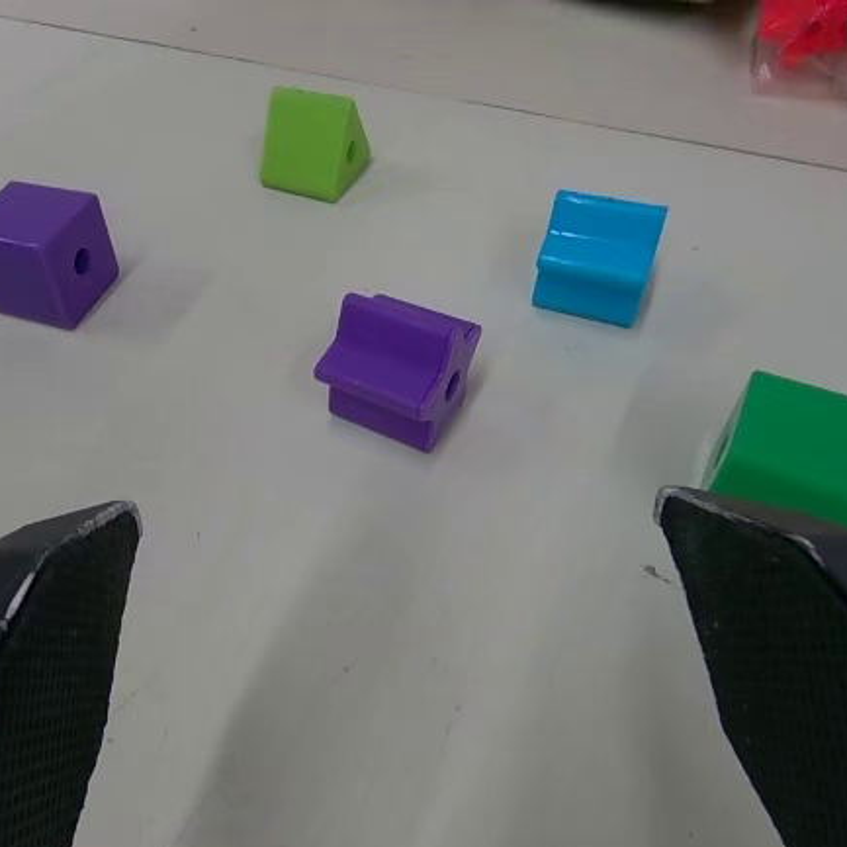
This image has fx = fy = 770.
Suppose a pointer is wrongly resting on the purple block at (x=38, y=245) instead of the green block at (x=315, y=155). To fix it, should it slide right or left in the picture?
right

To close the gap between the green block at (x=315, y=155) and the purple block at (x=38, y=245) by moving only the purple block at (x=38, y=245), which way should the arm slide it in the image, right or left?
right

